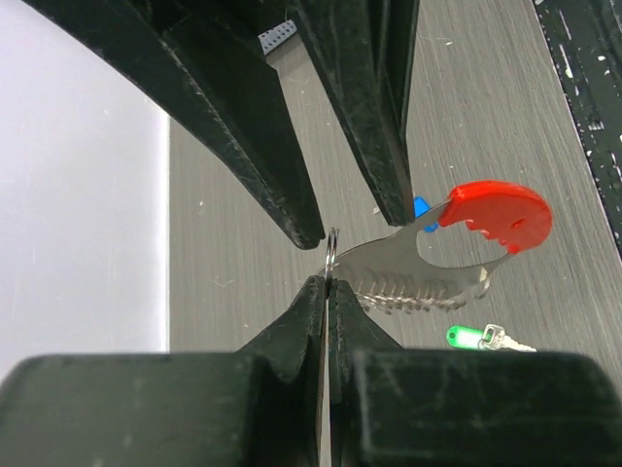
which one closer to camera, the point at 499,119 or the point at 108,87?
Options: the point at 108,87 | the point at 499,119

the point at 499,119

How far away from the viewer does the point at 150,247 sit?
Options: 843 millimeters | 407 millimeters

843 millimeters

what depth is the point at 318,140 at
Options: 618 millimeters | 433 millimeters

618 millimeters

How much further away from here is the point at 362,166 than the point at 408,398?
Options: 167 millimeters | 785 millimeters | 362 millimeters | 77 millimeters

77 millimeters

